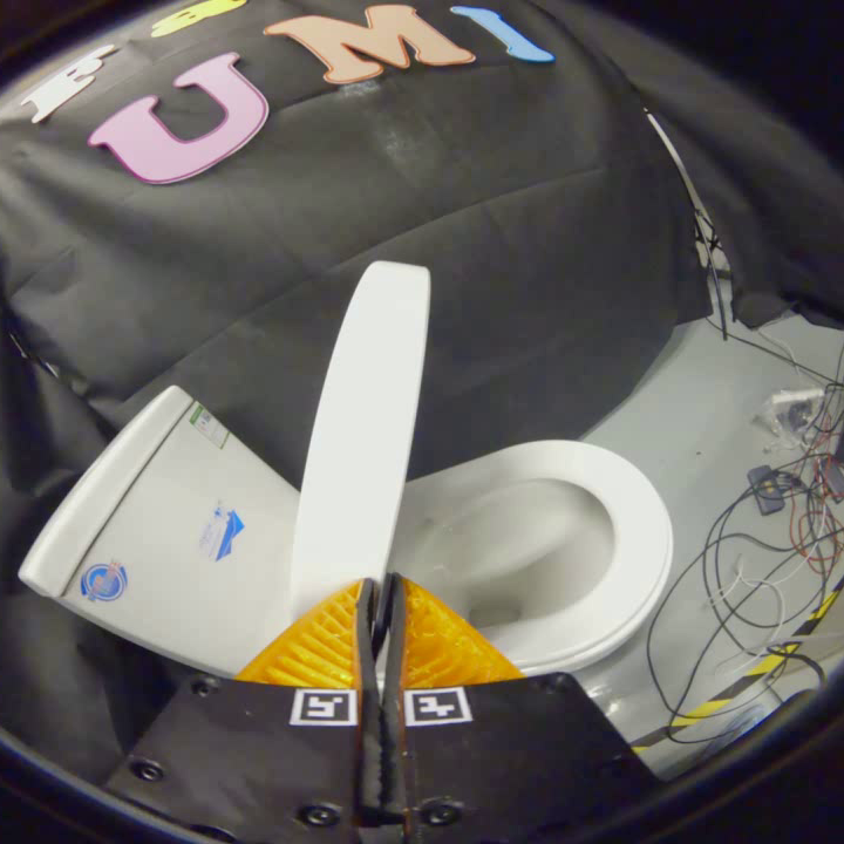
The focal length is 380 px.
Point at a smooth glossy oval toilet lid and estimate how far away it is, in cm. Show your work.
Position in the image: (369, 394)
Endpoints: (312, 434), (409, 451)
Span in the image = sqrt((409 - 312)^2 + (451 - 434)^2) = 98 px
Actual span ≈ 3.3 cm
Distance from the camera = focal length * actual span / span in the image = 380 * 3.3 / 98 = 12.8 cm
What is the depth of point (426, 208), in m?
0.525
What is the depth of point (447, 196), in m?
0.516
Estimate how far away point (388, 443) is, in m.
0.128
